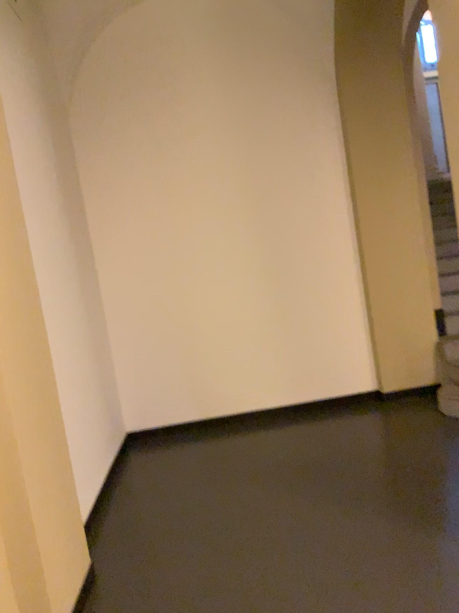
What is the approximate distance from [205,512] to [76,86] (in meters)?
3.52

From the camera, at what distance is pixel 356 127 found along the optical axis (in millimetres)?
4359

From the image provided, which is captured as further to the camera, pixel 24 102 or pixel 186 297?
pixel 186 297

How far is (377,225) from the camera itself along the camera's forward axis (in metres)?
4.39

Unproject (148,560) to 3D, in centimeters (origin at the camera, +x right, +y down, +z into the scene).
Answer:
(-42, 136, 267)

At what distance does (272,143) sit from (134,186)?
4.13 feet

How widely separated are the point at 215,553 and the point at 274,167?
3093 mm

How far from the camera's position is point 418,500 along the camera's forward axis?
9.36ft

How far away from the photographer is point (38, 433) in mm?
2082

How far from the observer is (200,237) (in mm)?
4477

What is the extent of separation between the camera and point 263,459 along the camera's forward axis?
3771mm

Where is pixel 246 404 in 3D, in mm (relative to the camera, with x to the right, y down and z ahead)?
(160, 940, 4590)

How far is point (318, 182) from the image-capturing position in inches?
176

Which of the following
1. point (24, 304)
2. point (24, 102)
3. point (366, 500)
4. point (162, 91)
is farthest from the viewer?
point (162, 91)

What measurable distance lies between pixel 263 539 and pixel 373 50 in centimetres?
383

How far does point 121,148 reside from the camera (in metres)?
4.40

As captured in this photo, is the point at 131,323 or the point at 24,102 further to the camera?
the point at 131,323

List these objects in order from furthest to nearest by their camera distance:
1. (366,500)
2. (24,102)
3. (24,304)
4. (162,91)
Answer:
(162,91) > (366,500) > (24,102) > (24,304)

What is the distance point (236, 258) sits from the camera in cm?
449

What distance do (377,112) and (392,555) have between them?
342cm

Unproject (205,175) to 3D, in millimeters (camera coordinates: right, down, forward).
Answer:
(-198, -1084, 4445)

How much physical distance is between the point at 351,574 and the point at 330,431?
189 cm

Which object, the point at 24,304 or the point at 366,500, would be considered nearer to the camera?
the point at 24,304
